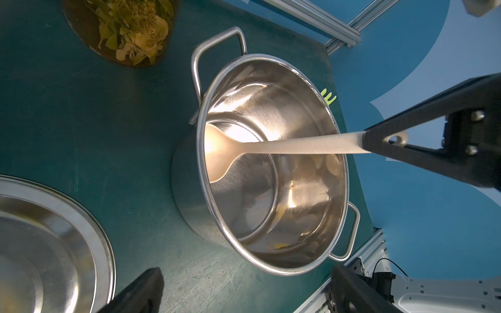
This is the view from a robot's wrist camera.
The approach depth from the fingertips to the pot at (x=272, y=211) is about 250 millimeters.
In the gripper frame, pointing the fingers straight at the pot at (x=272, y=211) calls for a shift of 56 millimeters to the right and 179 millimeters down.
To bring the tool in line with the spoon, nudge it left.
